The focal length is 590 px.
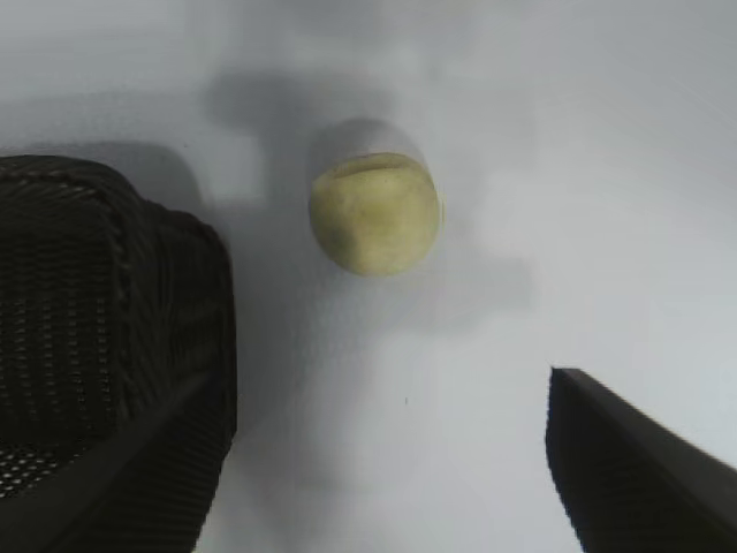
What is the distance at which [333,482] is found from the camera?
1.001ft

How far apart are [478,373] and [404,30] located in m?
0.18

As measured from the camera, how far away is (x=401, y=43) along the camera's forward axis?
0.30 m

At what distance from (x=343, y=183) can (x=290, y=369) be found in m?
0.11

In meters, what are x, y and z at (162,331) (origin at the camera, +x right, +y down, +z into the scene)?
(-0.080, 0.026, 0.227)

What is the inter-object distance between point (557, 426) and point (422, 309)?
0.587ft

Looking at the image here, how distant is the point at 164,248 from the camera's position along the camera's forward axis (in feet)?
0.77

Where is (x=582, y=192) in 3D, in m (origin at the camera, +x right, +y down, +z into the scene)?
(0.097, -0.033, 0.274)

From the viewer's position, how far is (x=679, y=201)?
26.3cm

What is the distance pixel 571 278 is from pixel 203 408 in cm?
20.7

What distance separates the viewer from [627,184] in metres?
0.27

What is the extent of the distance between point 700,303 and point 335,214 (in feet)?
0.54

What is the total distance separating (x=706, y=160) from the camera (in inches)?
10.24

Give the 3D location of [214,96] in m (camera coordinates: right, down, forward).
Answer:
(-0.088, -0.093, 0.330)

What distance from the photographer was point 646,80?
10.56 inches

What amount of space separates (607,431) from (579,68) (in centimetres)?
22.5

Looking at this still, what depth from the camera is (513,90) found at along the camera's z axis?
0.935 feet

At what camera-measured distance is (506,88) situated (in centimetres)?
28.6
